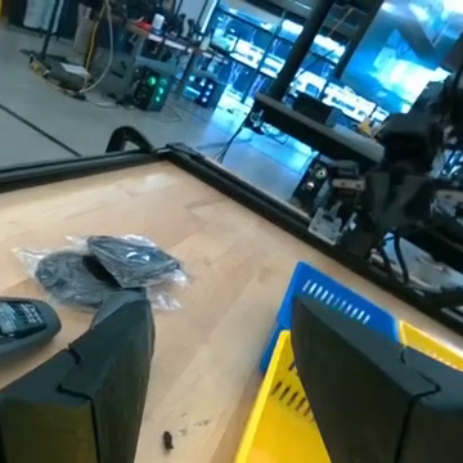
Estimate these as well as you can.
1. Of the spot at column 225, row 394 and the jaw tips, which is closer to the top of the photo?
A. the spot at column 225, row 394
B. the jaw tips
B
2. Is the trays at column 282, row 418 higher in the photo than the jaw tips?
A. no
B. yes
A
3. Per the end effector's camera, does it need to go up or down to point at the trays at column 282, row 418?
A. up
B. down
B
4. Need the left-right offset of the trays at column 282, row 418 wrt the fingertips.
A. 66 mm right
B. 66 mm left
A
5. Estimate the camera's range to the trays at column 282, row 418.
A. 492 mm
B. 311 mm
B
